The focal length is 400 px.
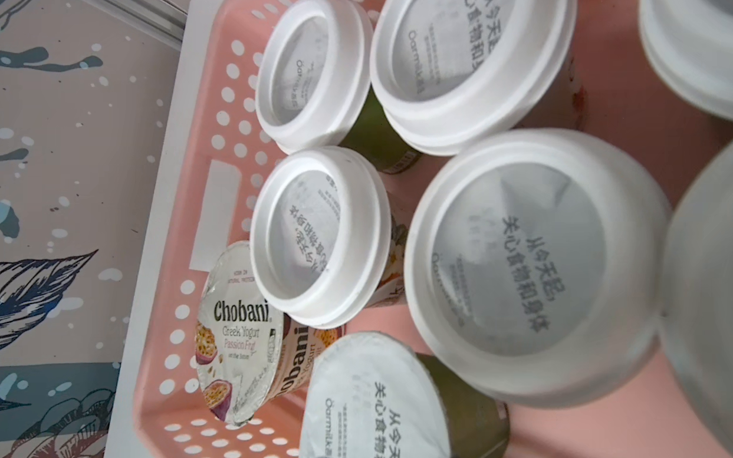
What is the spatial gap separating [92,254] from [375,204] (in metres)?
0.529

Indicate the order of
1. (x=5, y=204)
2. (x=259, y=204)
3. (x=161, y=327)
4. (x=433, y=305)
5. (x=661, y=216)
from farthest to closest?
(x=5, y=204), (x=161, y=327), (x=259, y=204), (x=433, y=305), (x=661, y=216)

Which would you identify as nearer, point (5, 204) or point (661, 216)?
point (661, 216)

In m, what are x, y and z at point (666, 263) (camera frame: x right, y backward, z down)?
(0.062, -0.079, 0.007)

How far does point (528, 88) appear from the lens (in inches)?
4.57

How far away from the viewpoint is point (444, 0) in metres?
0.139

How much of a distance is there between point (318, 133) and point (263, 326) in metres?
0.097

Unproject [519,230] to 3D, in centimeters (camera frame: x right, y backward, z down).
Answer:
(4.0, -10.3, 0.1)

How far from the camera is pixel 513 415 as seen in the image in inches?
6.56

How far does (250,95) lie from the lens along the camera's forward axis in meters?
0.260

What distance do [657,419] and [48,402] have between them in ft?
2.097

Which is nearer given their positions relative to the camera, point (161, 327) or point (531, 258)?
point (531, 258)

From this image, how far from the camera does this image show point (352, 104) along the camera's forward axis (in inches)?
6.80

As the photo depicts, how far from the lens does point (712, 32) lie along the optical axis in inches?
3.33

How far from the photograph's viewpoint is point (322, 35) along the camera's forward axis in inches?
7.49

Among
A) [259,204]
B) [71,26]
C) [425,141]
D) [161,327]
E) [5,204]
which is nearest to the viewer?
[425,141]

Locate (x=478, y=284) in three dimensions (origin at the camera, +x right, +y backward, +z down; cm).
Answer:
(3.1, -10.8, 1.5)

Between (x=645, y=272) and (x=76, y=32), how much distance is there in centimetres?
65.6

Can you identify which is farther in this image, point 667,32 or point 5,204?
point 5,204

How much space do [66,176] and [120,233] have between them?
8.8 centimetres

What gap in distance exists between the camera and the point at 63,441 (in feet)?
1.683

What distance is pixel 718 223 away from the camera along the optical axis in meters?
0.072

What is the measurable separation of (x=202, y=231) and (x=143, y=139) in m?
0.415
